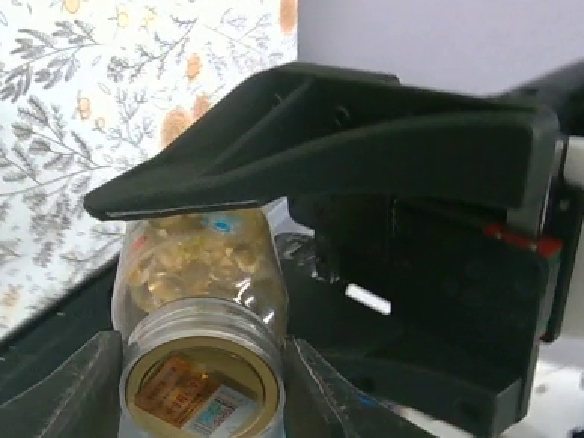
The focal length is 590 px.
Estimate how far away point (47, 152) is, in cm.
36.1
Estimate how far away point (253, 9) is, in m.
0.53
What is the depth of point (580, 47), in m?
0.53
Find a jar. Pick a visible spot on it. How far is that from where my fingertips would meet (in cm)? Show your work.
Where the fingertips would meet: at (202, 349), depth ≈ 14.9 cm
Jar: at (200, 291), depth ≈ 14.8 cm
Forward = object depth - fingertip depth = 14.8 - 14.9 = -0.1 cm
Right of the fingertips ≈ 0.0 cm
Down from the fingertips ≈ -1.5 cm
Distance = √(forward² + right² + down²) = √((-0.1)² + 0.0² + (-1.5)²) = 1.5 cm
